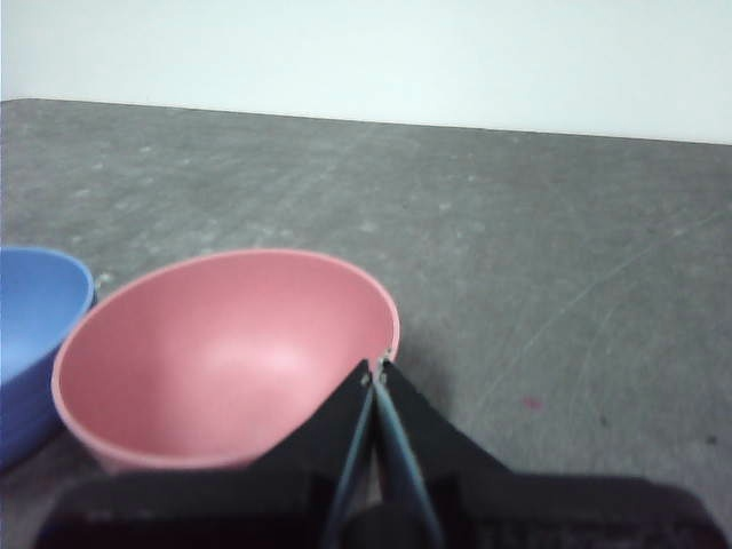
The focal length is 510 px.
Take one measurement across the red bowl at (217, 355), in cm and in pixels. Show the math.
True size ≈ 14.3 cm
Opposite edges: (89, 448), (341, 259)
Size in the image = √((341 - 89)² + (448 - 259)²) = 315 px
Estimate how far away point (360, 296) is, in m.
0.262
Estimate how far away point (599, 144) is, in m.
0.668
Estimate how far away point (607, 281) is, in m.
0.396
